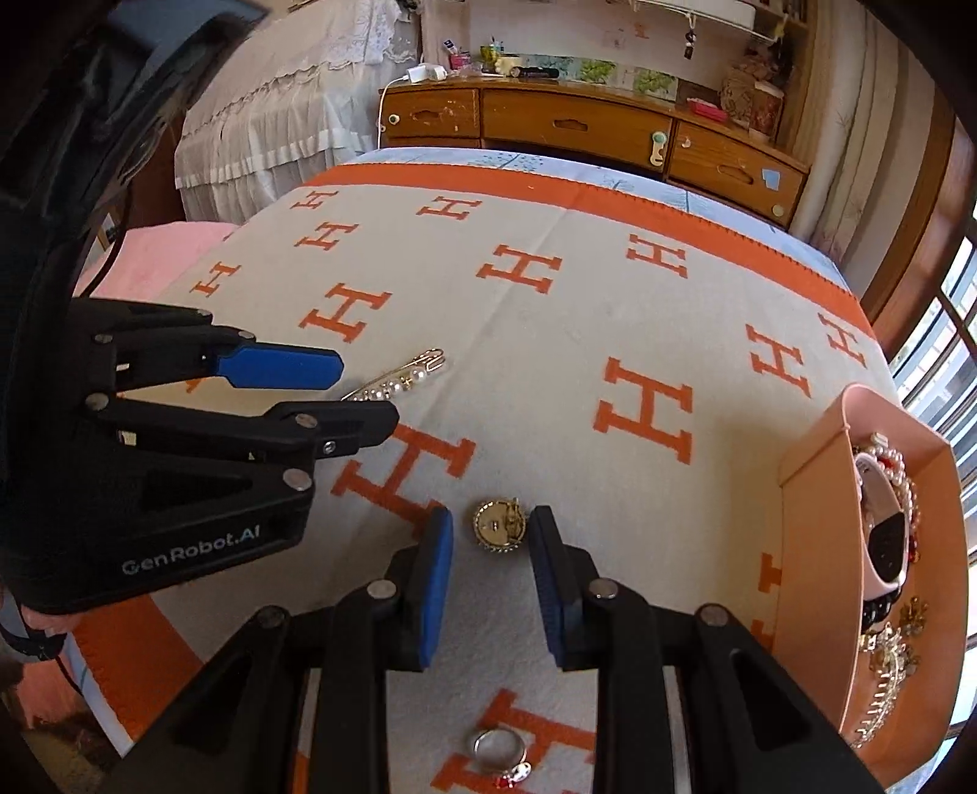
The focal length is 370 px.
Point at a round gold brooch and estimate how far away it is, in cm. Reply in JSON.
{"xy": [499, 526], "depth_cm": 12.6}
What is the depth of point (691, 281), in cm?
21.8
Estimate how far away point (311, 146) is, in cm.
88.4
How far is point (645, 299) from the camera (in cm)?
20.4
